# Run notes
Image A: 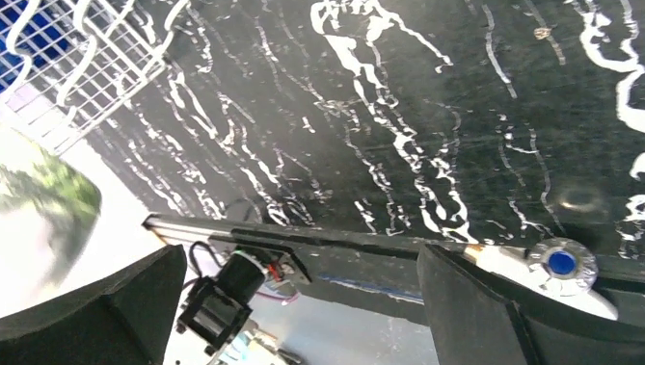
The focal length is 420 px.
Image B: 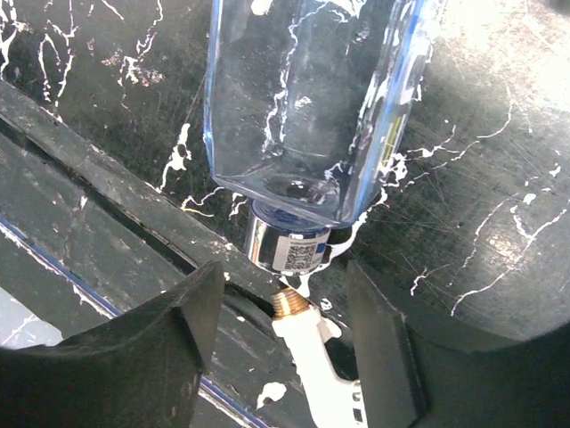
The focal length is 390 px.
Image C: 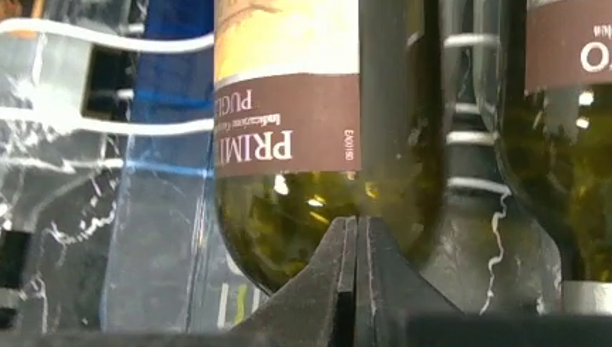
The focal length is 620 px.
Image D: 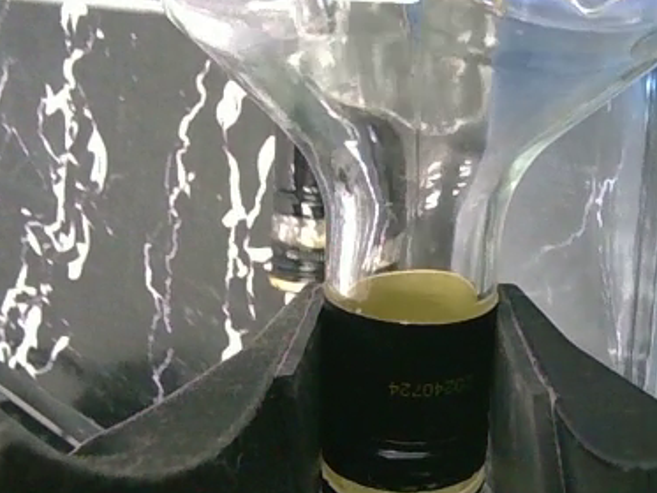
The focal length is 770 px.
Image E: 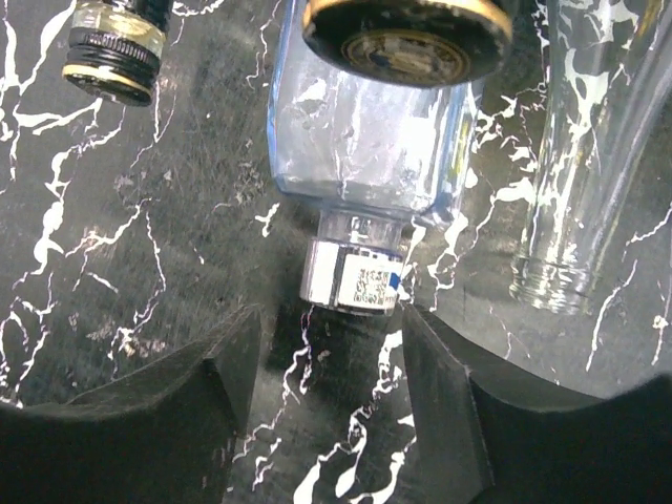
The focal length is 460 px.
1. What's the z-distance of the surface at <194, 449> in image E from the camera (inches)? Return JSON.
{"estimate_in": 3.1}
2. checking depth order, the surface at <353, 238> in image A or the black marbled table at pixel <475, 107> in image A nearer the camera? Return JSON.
{"estimate": "black marbled table at pixel <475, 107> in image A"}
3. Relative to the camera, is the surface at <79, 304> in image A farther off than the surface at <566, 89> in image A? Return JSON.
{"estimate": false}
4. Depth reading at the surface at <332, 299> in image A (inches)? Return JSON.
{"estimate_in": 22.8}
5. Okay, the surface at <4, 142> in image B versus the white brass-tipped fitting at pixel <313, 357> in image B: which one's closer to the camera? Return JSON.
{"estimate": "white brass-tipped fitting at pixel <313, 357> in image B"}
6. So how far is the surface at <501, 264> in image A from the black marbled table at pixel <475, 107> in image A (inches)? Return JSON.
{"estimate_in": 5.8}
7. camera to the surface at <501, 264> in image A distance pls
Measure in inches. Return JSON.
{"estimate_in": 13.1}
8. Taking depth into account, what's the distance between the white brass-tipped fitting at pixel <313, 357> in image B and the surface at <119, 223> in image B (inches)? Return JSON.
{"estimate_in": 5.6}
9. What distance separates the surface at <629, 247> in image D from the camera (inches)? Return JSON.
{"estimate_in": 6.6}
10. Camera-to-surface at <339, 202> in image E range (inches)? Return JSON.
{"estimate_in": 5.7}
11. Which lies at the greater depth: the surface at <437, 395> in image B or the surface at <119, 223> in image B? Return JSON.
{"estimate": "surface at <119, 223> in image B"}
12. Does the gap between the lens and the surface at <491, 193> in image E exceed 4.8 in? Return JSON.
{"estimate": true}
